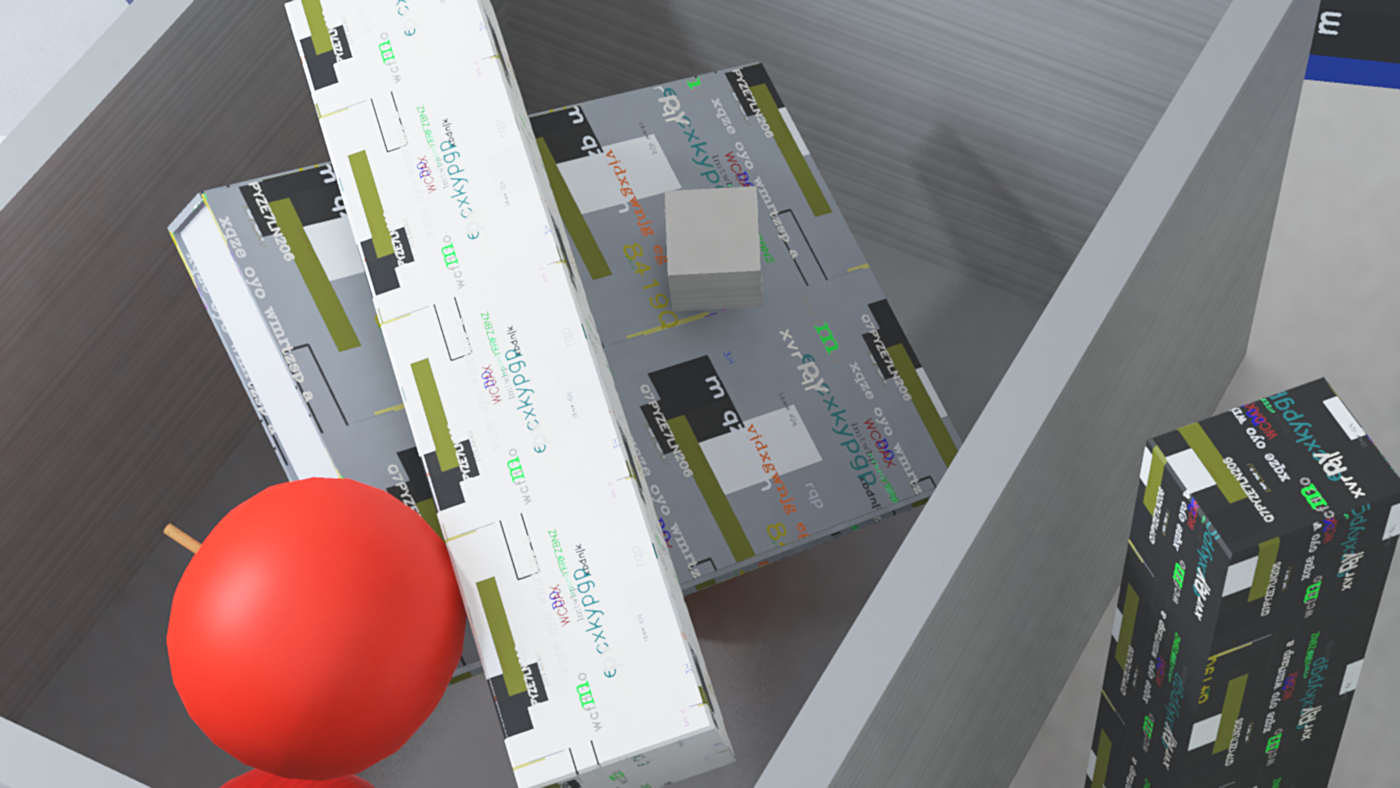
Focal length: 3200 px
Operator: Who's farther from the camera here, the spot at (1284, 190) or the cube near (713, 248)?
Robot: The spot at (1284, 190)
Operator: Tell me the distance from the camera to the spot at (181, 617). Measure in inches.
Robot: Approx. 27.3 in
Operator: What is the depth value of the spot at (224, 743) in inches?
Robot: Approx. 27.4 in
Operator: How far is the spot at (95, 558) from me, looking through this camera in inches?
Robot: Approx. 34.5 in
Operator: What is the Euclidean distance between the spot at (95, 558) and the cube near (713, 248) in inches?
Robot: Approx. 7.9 in
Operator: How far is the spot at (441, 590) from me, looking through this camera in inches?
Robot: Approx. 27.4 in
